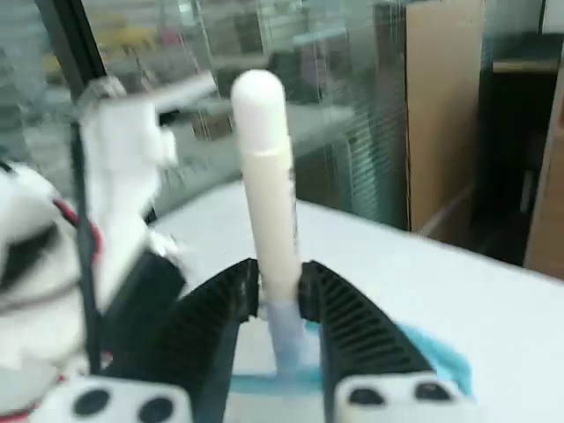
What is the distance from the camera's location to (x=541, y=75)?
1.670 m

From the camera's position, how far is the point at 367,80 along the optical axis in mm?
1077

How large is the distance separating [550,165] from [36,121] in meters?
1.250

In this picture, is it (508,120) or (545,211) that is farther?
(508,120)

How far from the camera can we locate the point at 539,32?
1.929 meters

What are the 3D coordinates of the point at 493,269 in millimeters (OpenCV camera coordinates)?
(234, 67, 463)

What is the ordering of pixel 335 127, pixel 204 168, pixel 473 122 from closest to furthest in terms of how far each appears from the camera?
pixel 204 168 < pixel 335 127 < pixel 473 122

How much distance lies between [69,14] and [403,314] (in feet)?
1.889

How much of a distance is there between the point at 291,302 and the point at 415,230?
1359mm

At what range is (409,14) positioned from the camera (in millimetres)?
1108

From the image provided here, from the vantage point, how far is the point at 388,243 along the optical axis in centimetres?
53.5

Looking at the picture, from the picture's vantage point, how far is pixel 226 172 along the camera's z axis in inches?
32.25

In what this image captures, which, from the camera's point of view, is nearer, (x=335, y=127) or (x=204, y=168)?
(x=204, y=168)

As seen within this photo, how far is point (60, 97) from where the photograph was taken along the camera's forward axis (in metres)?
0.603

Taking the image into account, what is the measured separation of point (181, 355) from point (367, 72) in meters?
1.087

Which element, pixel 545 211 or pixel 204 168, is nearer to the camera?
pixel 204 168

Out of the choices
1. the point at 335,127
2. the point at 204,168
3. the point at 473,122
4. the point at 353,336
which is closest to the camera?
the point at 353,336

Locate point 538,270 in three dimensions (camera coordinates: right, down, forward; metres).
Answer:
(0.808, 0.191, 1.304)

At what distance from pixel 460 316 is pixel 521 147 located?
1.729 meters

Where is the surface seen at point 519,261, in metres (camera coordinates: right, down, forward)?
(0.941, 0.204, 1.643)

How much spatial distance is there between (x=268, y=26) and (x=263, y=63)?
0.071 m

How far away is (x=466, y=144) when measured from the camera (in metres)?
1.567

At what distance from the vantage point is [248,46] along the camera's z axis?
795 mm
